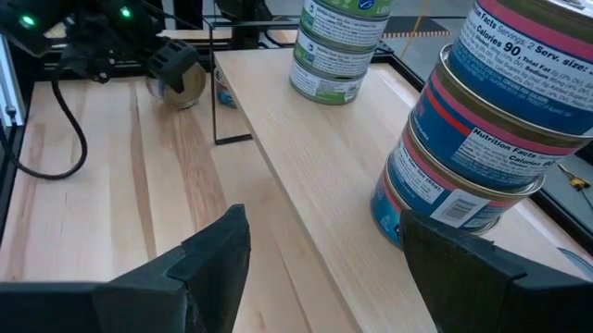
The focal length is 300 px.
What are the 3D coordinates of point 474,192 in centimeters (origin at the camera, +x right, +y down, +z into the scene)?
(9.3, 1.3, 16.0)

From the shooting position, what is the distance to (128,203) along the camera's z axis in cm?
36.5

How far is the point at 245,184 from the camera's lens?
0.420m

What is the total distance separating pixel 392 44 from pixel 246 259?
3.352 meters

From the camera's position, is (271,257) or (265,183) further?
(265,183)

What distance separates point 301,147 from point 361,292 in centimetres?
13.5

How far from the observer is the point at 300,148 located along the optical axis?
0.904 ft

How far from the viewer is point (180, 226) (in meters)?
0.359

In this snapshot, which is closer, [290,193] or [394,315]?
[394,315]

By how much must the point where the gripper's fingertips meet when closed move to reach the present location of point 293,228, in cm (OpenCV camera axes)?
(-2.0, 5.8, 27.6)

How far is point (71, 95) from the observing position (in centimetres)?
47.6

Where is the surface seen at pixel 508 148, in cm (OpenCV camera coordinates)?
(9.6, -0.9, 13.8)

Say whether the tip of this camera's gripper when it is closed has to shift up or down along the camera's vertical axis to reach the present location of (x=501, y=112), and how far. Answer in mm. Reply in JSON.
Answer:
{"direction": "up", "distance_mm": 43}

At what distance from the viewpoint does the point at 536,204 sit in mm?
501

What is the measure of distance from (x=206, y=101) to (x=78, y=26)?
8.50 inches

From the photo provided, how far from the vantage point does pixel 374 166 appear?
0.277 metres

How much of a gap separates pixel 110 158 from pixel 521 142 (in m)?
0.449

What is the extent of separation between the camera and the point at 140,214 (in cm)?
35.9

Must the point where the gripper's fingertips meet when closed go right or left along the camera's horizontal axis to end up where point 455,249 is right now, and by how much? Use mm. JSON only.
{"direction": "right", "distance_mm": 28}

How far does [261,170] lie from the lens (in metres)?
0.443

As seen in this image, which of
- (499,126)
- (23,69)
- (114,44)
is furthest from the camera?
(23,69)

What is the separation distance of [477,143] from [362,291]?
114 mm

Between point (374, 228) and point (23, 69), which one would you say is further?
point (23, 69)

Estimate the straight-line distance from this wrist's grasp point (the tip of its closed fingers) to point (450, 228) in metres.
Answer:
0.040

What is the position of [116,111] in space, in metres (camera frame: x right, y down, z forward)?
(-0.291, -0.090, 0.471)

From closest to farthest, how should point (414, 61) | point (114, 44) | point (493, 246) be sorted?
point (493, 246)
point (114, 44)
point (414, 61)

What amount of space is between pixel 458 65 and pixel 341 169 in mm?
139
